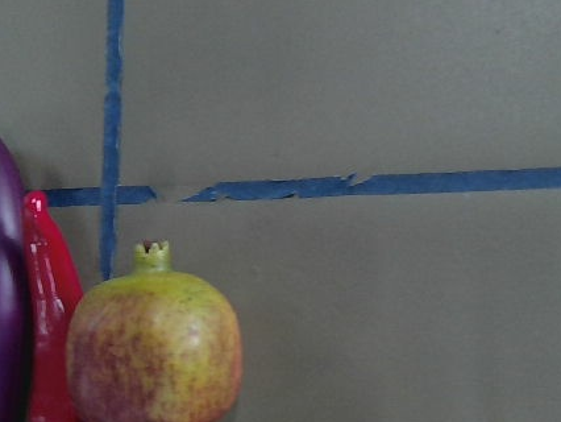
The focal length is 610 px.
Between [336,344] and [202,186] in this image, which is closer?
[336,344]

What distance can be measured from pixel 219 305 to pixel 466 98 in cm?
15.9

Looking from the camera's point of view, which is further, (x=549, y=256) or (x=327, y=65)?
(x=327, y=65)

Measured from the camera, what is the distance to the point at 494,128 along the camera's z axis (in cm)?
30.0

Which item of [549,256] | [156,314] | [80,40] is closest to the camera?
[156,314]

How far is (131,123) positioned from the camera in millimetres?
338

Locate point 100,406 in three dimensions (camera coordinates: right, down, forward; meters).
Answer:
(-0.073, 0.080, 0.243)

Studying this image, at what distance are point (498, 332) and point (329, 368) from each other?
81 millimetres

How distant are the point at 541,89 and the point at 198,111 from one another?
174mm

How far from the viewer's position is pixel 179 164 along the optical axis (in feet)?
1.076

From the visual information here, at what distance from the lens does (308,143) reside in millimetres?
316

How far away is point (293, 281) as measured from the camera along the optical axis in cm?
30.4

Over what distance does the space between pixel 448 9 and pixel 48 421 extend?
28.3cm

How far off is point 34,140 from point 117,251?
0.084 metres

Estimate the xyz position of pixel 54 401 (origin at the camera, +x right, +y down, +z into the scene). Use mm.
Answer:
(-108, 91, 284)

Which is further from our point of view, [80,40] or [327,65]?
[80,40]

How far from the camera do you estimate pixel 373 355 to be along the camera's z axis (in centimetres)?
28.9

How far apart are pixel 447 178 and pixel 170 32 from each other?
0.171 m

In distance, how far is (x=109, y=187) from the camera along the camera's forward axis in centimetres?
33.3

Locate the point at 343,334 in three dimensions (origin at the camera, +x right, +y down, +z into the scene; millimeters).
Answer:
(31, 60, 294)

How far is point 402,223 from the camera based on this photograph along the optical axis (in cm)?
29.9

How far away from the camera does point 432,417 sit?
27.9 centimetres

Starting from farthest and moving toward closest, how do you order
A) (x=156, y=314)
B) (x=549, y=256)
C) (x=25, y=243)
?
(x=25, y=243), (x=549, y=256), (x=156, y=314)
